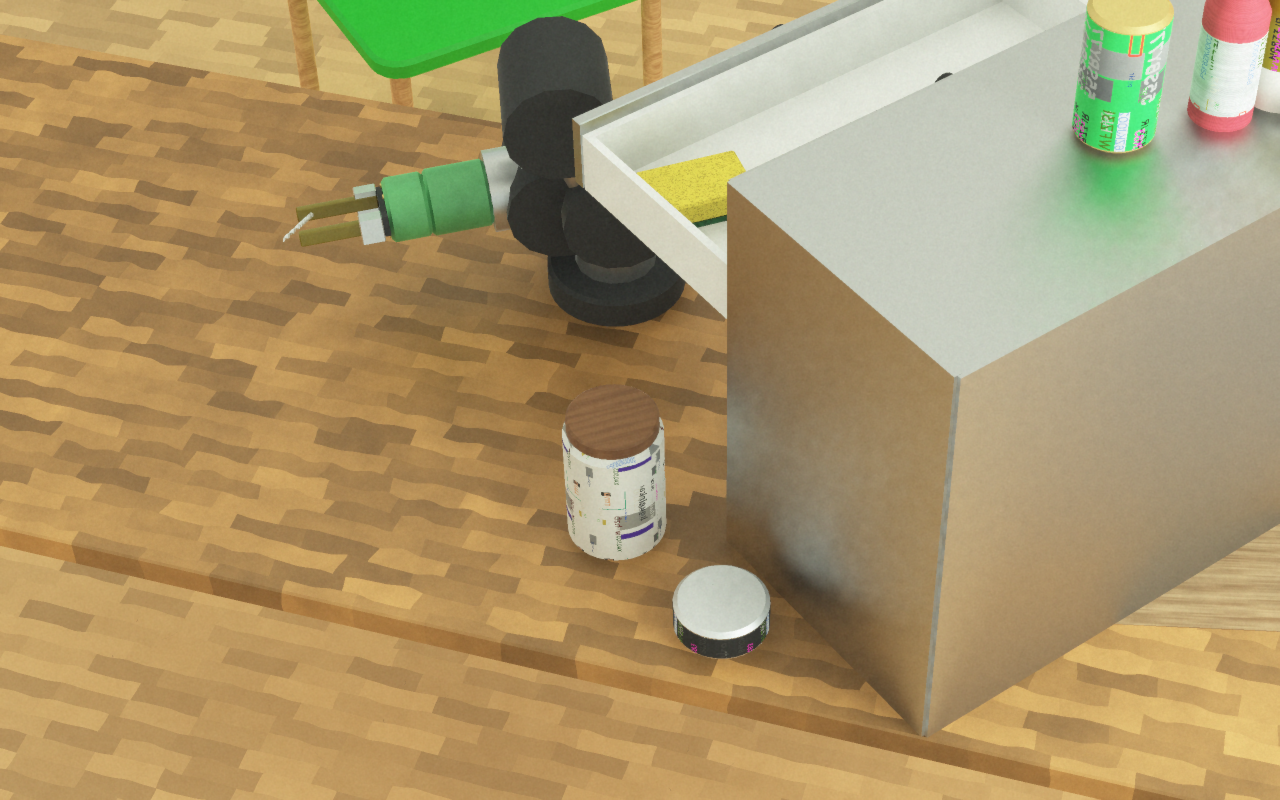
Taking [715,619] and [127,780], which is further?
[127,780]

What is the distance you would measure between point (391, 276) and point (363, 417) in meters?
0.204

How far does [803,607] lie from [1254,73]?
1.955ft

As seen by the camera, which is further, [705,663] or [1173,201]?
[705,663]

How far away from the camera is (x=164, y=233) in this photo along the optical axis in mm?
2535

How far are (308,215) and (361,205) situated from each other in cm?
5.4

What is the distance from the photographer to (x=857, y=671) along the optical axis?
2.093 m

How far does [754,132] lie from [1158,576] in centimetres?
53.7

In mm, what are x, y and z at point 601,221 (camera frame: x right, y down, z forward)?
(-37, -171, 2329)

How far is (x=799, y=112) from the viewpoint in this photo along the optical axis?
7.341ft

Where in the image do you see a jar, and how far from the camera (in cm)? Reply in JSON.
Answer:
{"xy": [614, 472], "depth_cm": 210.6}

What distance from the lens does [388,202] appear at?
7.695 ft

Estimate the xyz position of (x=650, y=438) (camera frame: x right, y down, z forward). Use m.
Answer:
(0.009, 0.033, 2.106)

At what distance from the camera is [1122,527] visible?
2.029 metres

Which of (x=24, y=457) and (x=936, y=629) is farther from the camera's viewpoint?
(x=24, y=457)

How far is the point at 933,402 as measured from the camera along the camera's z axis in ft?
5.871

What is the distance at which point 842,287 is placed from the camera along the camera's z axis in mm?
1831

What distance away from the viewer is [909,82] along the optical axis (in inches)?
89.21
